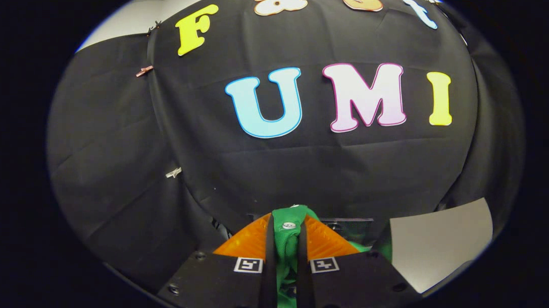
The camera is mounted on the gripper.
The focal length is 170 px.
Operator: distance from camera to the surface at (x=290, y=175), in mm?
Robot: around 797 mm
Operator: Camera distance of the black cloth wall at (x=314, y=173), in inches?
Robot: around 30.0 in
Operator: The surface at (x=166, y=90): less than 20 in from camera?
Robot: no
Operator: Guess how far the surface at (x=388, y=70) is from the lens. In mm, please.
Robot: around 467 mm
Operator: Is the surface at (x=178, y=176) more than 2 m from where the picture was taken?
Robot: no
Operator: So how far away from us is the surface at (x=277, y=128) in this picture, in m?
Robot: around 0.701 m
